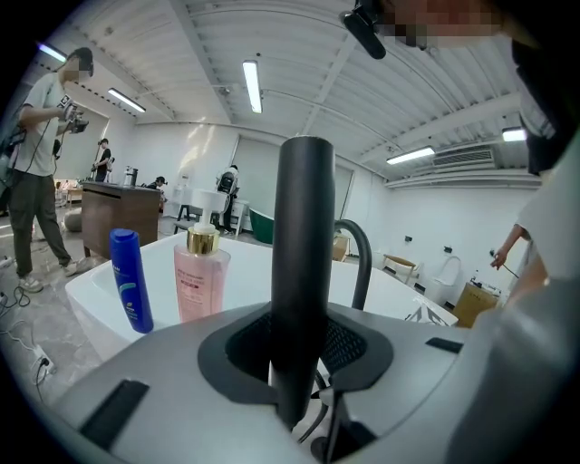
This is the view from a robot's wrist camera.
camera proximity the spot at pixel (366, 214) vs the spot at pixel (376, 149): spot at pixel (376, 149)
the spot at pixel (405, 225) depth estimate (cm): 333
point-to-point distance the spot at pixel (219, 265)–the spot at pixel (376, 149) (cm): 386
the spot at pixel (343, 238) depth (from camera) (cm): 246
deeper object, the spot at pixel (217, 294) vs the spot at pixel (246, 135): spot at pixel (246, 135)
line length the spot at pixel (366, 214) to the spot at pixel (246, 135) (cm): 417
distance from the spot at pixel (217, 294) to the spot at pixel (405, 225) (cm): 462
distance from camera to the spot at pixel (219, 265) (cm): 14
